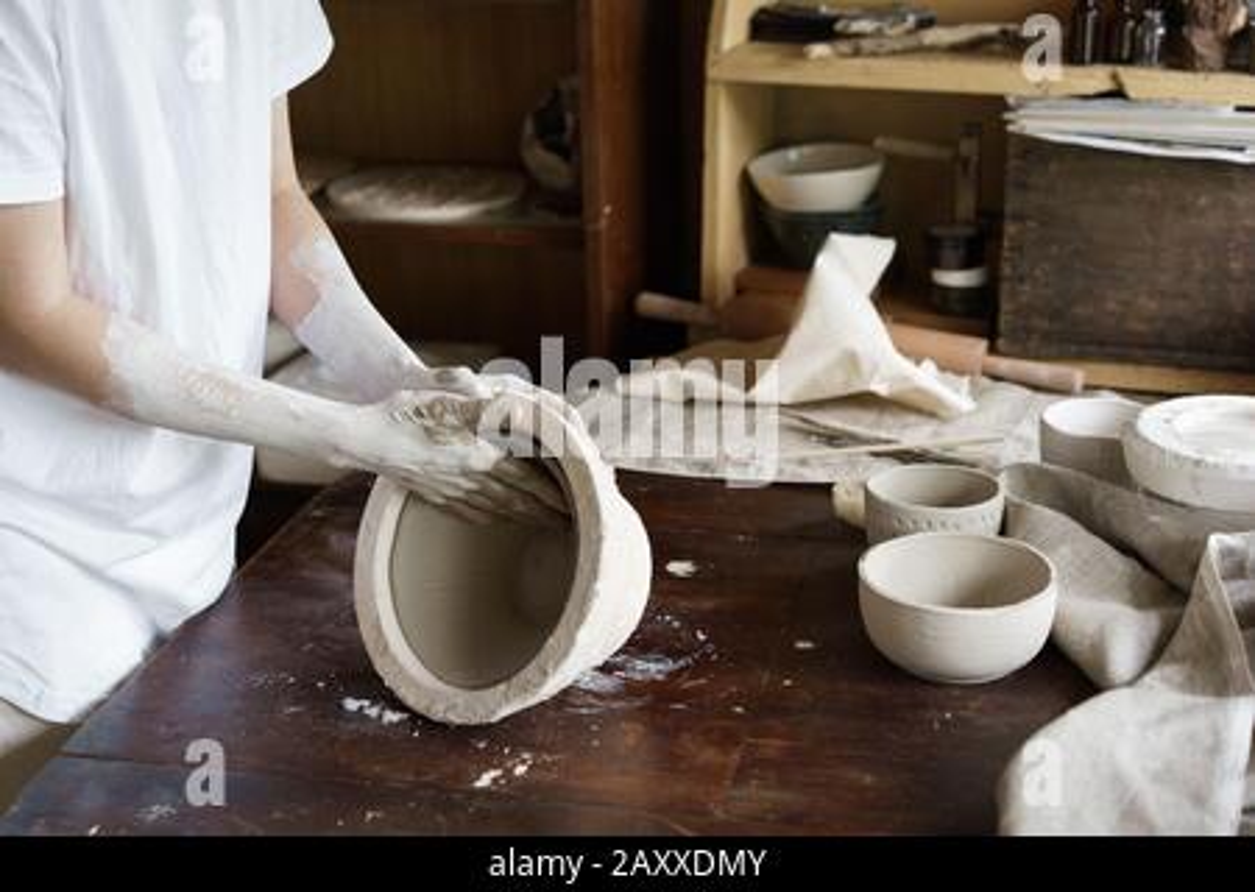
(1) Where along the depth axis is the ceramic plate on shelf near (x=428, y=193), counting from the camera (metres)?
Solution: 3.08 m
(2) The ceramic plate on shelf near (x=428, y=193) — how long is it (metres)?
Solution: 0.24 m
(3) From the camera, how far is the linen cloth near (x=815, y=349) (metres)?
Solution: 2.57 m
